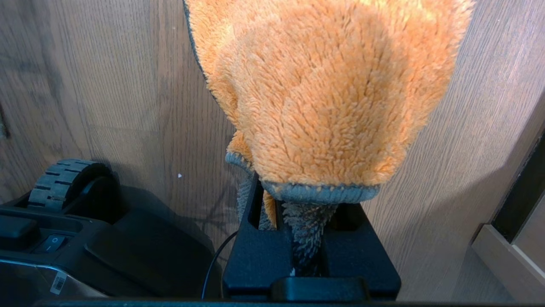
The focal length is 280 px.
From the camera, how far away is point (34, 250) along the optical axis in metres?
0.294

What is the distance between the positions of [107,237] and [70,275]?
60 millimetres

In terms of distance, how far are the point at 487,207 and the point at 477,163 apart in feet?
0.336

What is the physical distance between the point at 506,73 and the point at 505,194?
0.223m

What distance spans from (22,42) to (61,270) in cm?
36.9

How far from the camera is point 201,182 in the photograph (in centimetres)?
50.8

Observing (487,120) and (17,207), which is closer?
(17,207)

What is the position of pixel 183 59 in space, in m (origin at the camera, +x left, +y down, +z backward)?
(0.137, -0.144, -0.420)

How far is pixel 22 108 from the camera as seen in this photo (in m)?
0.465

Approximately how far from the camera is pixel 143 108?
17.93 inches

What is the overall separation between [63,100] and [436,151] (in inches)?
25.21

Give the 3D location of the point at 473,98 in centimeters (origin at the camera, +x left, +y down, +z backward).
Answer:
(-31.2, -8.4, -41.3)

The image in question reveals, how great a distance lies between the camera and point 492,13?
1.192ft

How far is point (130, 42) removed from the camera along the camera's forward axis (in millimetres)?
413

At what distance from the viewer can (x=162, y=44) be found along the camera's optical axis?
1.354 ft

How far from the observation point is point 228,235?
55.4 cm

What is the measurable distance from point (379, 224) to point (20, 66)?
2.250ft

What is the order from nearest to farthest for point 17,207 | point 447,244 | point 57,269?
point 57,269, point 17,207, point 447,244

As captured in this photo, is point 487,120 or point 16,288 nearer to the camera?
point 16,288

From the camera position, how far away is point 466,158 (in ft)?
1.506

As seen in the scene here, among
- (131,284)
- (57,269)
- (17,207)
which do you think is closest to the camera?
(57,269)

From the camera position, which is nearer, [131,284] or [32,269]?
[32,269]

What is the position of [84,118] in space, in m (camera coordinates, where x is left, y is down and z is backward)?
(0.325, -0.060, -0.467)
